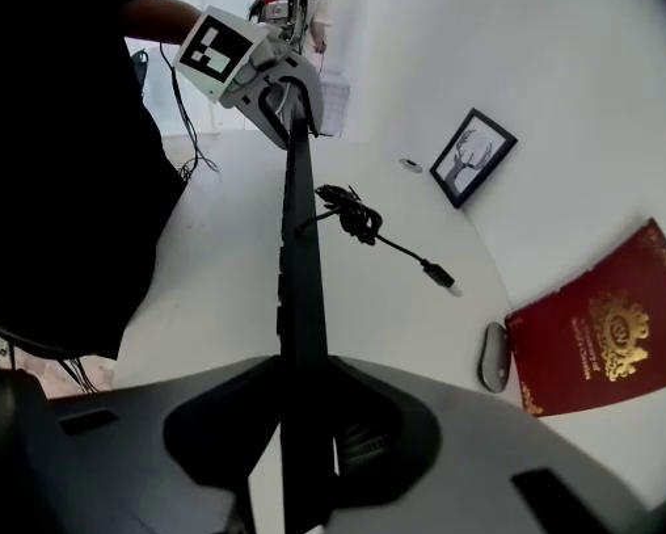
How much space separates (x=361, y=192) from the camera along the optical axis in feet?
1.218

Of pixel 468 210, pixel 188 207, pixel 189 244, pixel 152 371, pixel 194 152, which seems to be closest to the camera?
pixel 152 371

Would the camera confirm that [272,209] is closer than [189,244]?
No

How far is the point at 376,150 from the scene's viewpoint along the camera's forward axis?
1.660 ft

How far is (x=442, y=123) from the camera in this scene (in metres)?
0.465

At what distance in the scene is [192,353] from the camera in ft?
0.548

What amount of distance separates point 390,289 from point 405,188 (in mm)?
272

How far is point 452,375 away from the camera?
0.221m

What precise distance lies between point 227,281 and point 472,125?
59.6cm

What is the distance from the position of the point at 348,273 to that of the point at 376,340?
0.092m

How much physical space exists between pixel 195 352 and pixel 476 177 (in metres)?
0.574

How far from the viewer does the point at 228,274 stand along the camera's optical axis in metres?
0.223

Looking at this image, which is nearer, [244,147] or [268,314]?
[268,314]

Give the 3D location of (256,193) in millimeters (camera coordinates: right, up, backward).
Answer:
(-129, 126, -310)

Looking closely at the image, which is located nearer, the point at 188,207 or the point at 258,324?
the point at 258,324

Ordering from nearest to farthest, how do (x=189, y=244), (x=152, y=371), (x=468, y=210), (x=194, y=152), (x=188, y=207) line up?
(x=152, y=371)
(x=189, y=244)
(x=188, y=207)
(x=194, y=152)
(x=468, y=210)

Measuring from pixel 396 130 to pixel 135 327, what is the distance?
0.955m

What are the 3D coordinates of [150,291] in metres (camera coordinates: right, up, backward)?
(-0.223, -0.032, -0.184)

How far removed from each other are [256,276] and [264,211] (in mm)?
115

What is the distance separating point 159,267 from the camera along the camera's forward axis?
0.664 ft

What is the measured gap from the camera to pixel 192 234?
240 millimetres

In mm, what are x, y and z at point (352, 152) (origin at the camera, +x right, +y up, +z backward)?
(53, 287, -462)

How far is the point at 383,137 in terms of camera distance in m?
0.807
